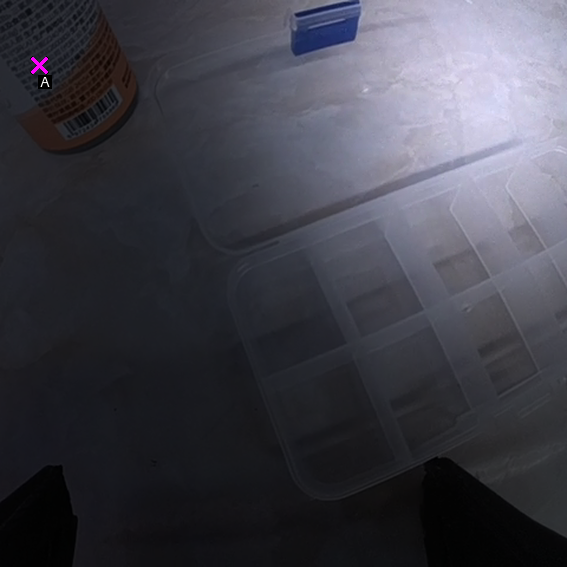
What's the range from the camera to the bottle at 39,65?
Roughly 115 millimetres

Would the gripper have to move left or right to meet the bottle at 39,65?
Left

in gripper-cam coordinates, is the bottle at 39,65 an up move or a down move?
Up

